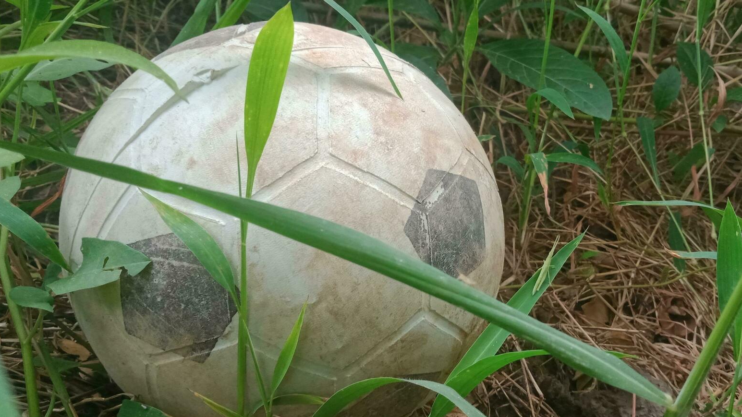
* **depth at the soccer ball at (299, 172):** 15.5 inches
